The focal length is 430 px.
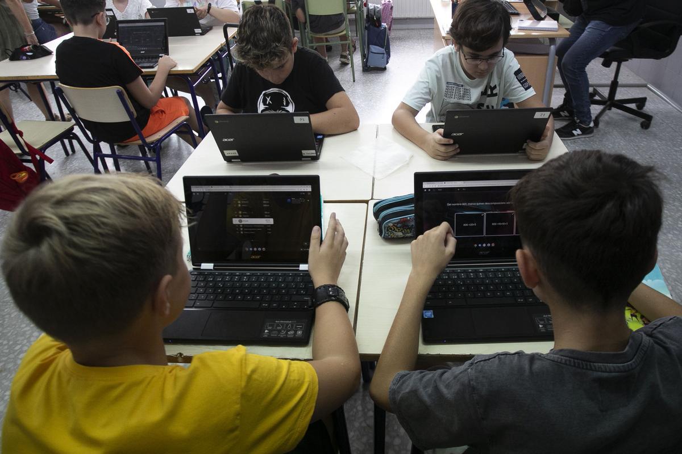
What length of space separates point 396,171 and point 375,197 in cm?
19

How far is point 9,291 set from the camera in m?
0.59

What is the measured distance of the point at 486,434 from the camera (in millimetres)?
673

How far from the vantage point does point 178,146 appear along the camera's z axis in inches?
133

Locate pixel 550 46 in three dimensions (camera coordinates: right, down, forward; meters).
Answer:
(1.44, -1.24, 2.98)

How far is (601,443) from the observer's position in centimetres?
60

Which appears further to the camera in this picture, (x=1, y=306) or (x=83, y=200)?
(x=1, y=306)

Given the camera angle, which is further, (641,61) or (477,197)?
(641,61)

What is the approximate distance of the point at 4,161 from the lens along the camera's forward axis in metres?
2.17

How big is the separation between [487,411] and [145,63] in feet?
10.4

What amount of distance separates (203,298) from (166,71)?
2232 mm

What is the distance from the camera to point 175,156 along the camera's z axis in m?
3.26

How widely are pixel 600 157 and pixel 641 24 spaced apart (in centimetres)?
306

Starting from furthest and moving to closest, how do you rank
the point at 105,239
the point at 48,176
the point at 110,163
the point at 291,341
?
the point at 110,163, the point at 48,176, the point at 291,341, the point at 105,239

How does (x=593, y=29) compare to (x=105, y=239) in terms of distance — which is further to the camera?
(x=593, y=29)

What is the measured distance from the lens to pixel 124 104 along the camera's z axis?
2.33 m

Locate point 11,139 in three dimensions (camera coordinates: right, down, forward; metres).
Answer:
(-1.93, -0.51, 2.54)

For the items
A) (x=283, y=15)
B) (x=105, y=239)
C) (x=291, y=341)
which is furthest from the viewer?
(x=283, y=15)

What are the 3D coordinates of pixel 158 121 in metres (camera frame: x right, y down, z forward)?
(-1.15, -0.67, 2.75)

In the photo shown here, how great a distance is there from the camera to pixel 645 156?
290 cm

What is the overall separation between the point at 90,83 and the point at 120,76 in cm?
16

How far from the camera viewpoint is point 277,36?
1738 millimetres

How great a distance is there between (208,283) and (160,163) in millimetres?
2082
